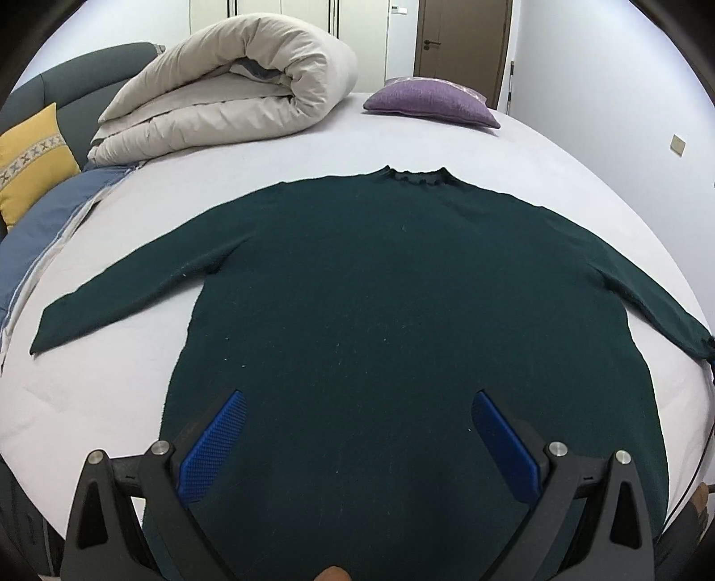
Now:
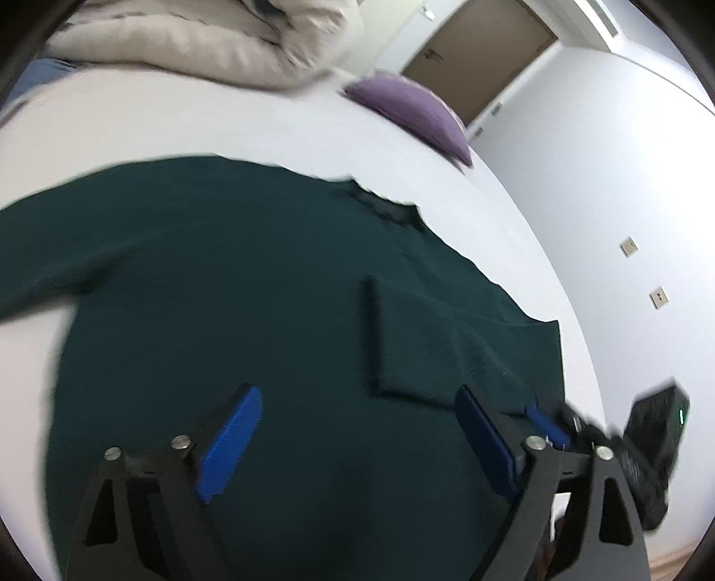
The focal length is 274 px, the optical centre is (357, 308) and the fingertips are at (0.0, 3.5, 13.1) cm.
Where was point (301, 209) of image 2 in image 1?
[350, 194]
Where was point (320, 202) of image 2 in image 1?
[364, 189]
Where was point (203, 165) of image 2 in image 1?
[272, 191]
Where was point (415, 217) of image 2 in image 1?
[447, 176]
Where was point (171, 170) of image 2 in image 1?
[251, 199]
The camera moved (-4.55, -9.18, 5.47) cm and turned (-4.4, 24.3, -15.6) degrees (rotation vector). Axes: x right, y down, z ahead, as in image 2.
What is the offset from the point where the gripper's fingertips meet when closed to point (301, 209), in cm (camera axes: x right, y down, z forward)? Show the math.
Match in image 1: (350, 194)
Lens distortion: small
With the camera's turn undone = (350, 194) rotated by (4.4, -24.3, 15.6) degrees = (264, 143)
Shift in y = 143 - 209 = -66 px
Pixels from centre = 143 - 308 = -165 px
Depth = (focal length · move down - pixels from centre · move ahead) / shift = (274 · (-9.18) - (-165) · 5.47) / (-66) = (-2515.32 - (-902.55)) / (-66) = -1612.77 / (-66) = 24.4 cm
Right of the camera ≈ -5.3 cm
Down from the camera ≈ -9.4 cm
From the fingertips = (right, down, depth) - fingertips = (-5.3, -9.4, 24.4) - (0.0, 3.5, 13.1) = (-5.3, -12.9, 11.3) cm
Is that point where the fingertips would close? no
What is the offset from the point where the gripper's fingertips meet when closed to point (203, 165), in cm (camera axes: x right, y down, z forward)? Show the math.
Match in image 1: (272, 191)
Lens distortion: too large to triangulate
Depth by eye ≈ 19.8 cm
Right of the camera ≈ -14.3 cm
Down from the camera ≈ -13.2 cm
From the fingertips = (right, down, depth) - fingertips = (-14.3, -13.2, 19.8) - (0.0, 3.5, 13.1) = (-14.3, -16.7, 6.7) cm
Is that point where the fingertips would close? no
